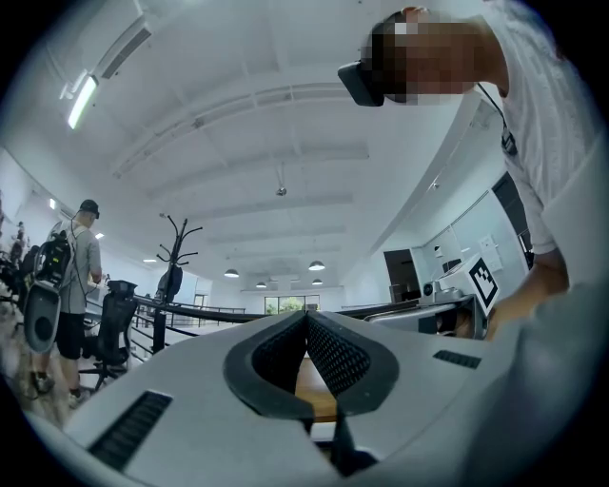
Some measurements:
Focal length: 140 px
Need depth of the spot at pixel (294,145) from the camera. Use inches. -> 107.6 inches
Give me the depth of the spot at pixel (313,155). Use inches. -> 119.1 inches
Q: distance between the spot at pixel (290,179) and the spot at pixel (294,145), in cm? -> 105.0 centimeters
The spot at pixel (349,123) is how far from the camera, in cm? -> 232.1 centimeters
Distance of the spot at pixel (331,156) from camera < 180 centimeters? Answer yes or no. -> no
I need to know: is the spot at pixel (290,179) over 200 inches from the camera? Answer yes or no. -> no
